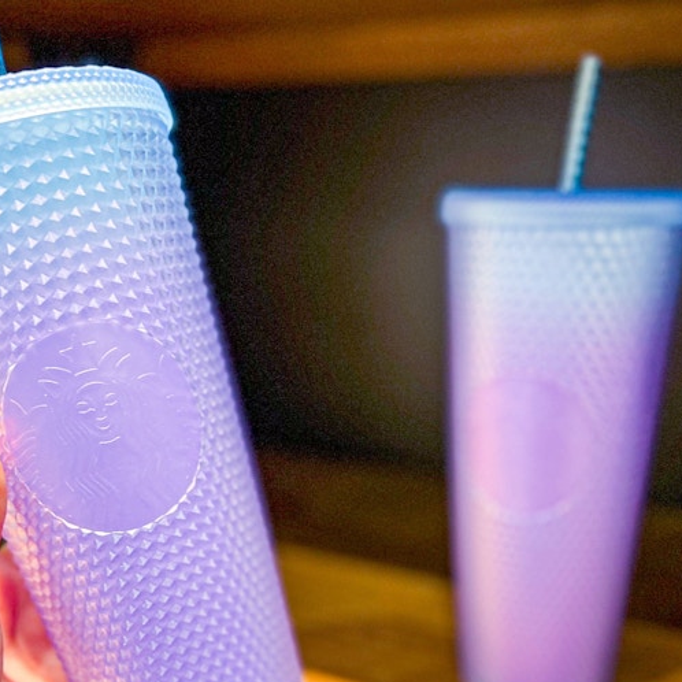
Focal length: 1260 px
1. Which is nearest the camera out of the embossed logo circle at <102, 426> and the tumbler on wooden shelf at <556, 422>?
the embossed logo circle
2. Does the embossed logo circle at <102, 426> measure less than 3.1 inches from side to side? Return a boolean.
true
3. Give the depth of the straw at <579, 123> relative to the camera.
around 19.7 inches
